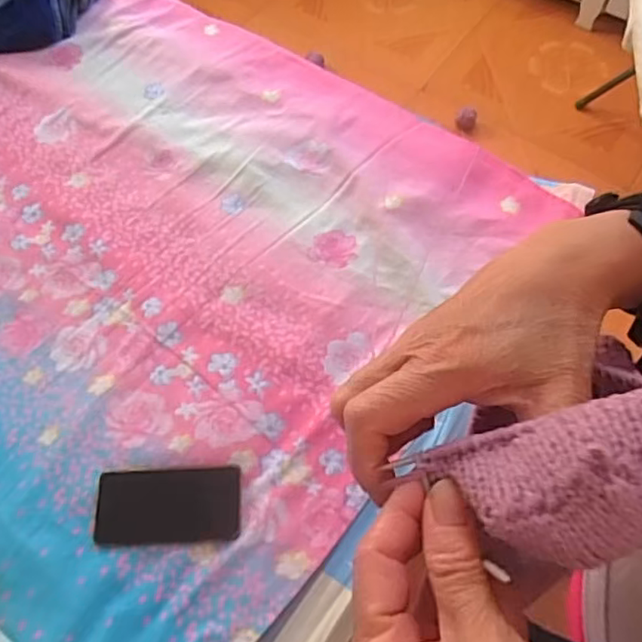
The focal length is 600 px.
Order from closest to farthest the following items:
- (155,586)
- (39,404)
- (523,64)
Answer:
(155,586) → (39,404) → (523,64)

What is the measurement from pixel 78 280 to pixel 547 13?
148.0 centimetres

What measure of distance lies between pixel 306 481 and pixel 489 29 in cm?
141.3

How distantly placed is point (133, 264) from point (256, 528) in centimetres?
39.0

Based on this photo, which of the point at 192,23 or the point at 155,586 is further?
the point at 192,23

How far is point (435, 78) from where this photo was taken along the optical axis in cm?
158.3

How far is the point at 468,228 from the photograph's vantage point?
84.2 centimetres

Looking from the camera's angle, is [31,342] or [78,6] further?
[78,6]

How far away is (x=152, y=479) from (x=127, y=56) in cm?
73.4

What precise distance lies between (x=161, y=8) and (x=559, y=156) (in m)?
1.020

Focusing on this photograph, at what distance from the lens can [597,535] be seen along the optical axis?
208mm

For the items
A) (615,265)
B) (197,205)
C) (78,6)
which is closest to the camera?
(615,265)

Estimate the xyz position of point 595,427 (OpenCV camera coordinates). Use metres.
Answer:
(0.096, 0.035, 0.217)

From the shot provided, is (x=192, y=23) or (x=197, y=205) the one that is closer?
(x=197, y=205)

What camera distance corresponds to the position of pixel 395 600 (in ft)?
0.772

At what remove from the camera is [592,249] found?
0.882 ft

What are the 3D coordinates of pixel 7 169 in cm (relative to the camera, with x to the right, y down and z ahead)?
(-50.9, -24.9, 95.5)

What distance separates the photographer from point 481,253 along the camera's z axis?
834mm

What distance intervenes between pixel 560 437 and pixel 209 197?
0.755 metres

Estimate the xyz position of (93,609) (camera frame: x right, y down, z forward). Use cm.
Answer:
(-24.1, 29.8, 70.1)

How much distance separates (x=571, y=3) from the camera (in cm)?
155.1

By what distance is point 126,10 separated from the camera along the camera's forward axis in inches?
42.59

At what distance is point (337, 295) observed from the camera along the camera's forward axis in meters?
0.813
